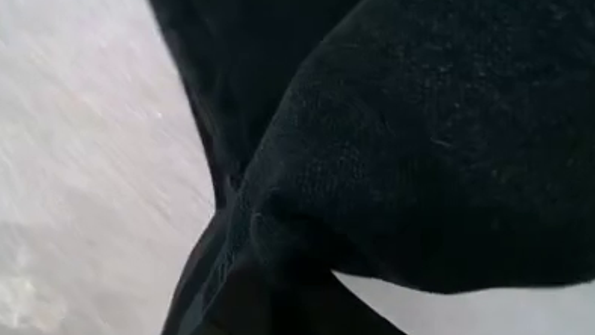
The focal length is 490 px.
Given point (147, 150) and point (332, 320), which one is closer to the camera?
point (332, 320)

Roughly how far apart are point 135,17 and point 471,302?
0.285 m

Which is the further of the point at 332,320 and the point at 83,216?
the point at 83,216

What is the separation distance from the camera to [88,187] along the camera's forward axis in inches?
13.76

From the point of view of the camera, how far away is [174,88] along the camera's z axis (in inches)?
13.08

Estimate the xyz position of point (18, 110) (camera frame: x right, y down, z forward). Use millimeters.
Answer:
(-224, -46, 369)

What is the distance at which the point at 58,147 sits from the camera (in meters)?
0.358

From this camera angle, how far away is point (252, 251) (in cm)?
10.4

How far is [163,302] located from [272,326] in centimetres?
28.3

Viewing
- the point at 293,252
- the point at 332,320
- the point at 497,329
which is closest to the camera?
the point at 332,320

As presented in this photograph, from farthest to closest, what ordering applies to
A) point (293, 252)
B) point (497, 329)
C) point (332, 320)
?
1. point (497, 329)
2. point (293, 252)
3. point (332, 320)

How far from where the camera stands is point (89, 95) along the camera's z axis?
13.83 inches

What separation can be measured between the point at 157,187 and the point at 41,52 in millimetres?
150

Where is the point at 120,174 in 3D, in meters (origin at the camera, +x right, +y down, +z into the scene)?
(-0.129, 0.005, 0.343)

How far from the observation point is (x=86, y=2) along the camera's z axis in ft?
1.161

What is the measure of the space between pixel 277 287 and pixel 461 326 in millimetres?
227

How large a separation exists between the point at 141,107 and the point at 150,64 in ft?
0.103

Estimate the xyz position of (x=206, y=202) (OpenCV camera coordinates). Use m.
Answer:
(-0.062, 0.024, 0.324)

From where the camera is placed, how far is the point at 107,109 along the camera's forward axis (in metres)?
0.346

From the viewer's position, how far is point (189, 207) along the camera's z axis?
0.327m

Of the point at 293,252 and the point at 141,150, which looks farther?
the point at 141,150

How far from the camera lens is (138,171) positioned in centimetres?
33.9

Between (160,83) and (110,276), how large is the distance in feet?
0.477
